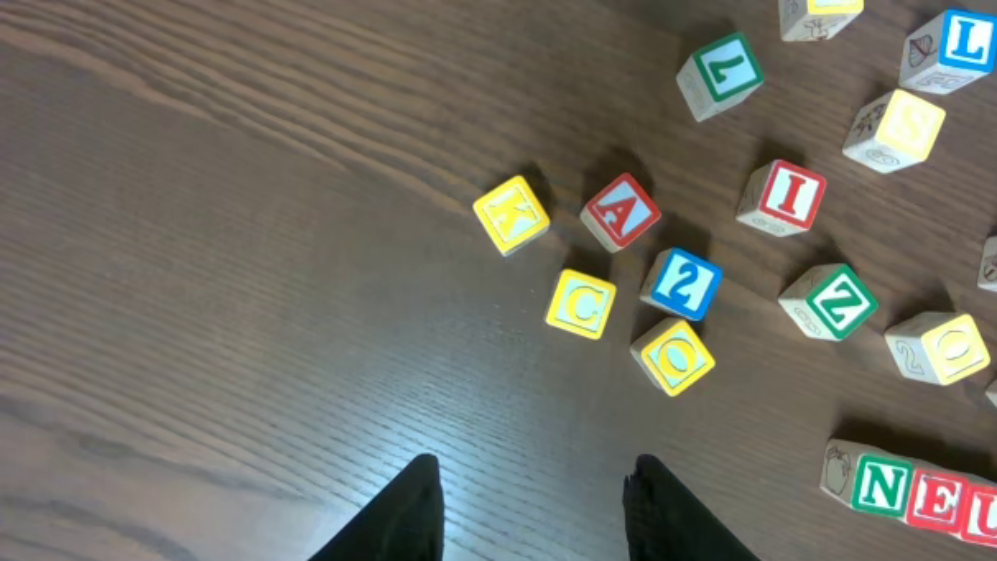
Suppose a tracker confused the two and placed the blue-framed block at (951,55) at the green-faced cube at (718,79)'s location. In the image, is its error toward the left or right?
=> left
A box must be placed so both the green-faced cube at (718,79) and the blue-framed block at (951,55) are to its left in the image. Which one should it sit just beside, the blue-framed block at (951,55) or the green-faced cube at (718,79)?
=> the blue-framed block
